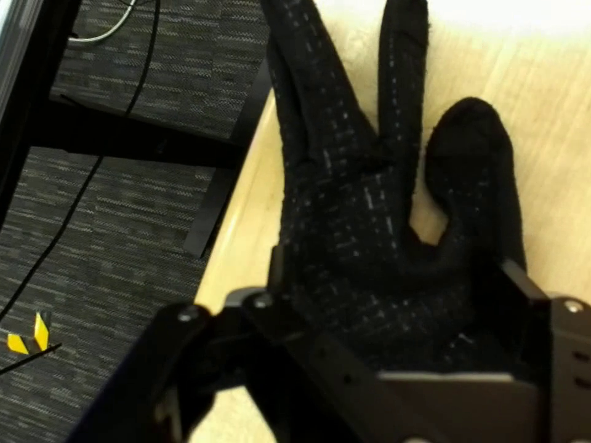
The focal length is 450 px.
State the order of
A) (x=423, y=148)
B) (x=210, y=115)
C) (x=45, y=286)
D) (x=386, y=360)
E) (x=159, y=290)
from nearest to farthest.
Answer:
(x=386, y=360) < (x=423, y=148) < (x=210, y=115) < (x=159, y=290) < (x=45, y=286)

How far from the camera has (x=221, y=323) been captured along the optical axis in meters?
0.12

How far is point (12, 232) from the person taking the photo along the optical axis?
1.45 metres

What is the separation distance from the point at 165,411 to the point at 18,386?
174.0cm

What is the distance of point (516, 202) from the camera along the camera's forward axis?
0.559ft

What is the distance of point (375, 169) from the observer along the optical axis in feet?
0.56

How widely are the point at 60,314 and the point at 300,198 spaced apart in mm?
1486

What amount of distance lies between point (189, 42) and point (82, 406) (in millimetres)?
1150

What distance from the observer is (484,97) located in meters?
0.18

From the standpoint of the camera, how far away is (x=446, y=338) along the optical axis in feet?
0.55

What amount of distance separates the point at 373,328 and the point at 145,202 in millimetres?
1238

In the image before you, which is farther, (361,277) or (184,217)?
(184,217)

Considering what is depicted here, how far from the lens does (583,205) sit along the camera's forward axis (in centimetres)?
17.5

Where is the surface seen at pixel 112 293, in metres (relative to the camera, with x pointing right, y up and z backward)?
(-0.549, -0.215, -1.368)

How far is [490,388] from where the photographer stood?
9.1 cm

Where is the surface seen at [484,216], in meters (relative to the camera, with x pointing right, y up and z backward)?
(0.071, 0.002, -0.170)

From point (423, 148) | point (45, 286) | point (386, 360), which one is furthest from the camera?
point (45, 286)

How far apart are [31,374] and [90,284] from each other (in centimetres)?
39.1

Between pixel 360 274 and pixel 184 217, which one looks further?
pixel 184 217

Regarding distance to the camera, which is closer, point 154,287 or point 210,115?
point 210,115

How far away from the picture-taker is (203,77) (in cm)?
122.5

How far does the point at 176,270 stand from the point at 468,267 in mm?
1207

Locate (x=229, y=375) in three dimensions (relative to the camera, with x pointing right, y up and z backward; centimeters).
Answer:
(-1.7, -3.9, -11.5)
